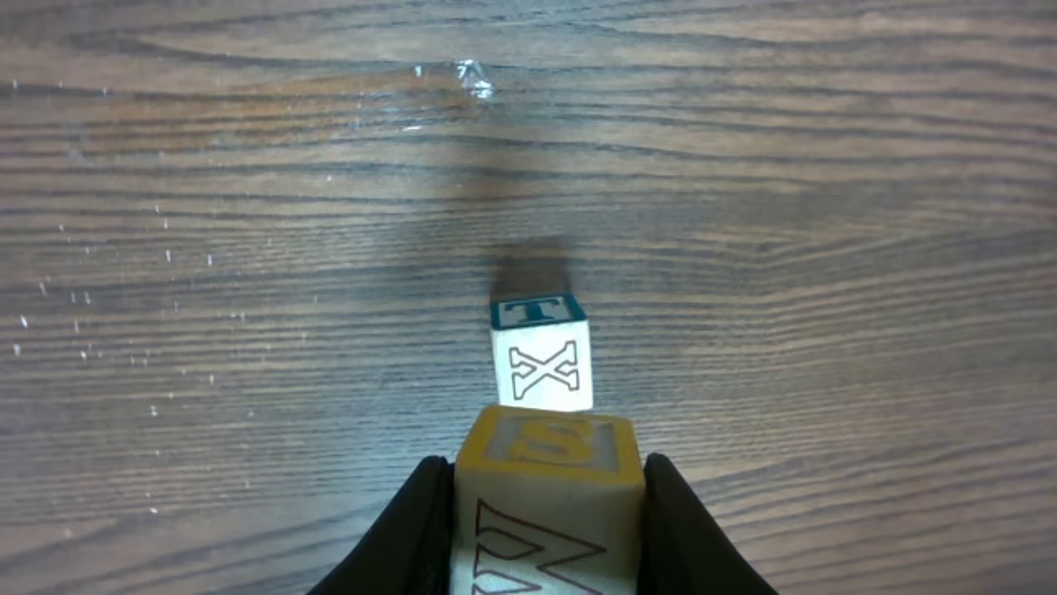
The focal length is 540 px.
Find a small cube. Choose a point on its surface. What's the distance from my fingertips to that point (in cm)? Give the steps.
Where the fingertips would meet: at (525, 488), depth ≈ 9.5 cm
Small cube: at (540, 336), depth ≈ 16.2 cm
Forward = object depth − fingertip depth = 16.2 − 9.5 = 6.7 cm
Right of the fingertips ≈ 0.4 cm
Down from the fingertips ≈ -2.3 cm
Total distance = √(forward² + right² + down²) = √(6.7² + 0.4² + (-2.3)²) = 7.1 cm
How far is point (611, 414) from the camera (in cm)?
20.5
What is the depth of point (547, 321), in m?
0.16
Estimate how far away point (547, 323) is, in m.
0.16
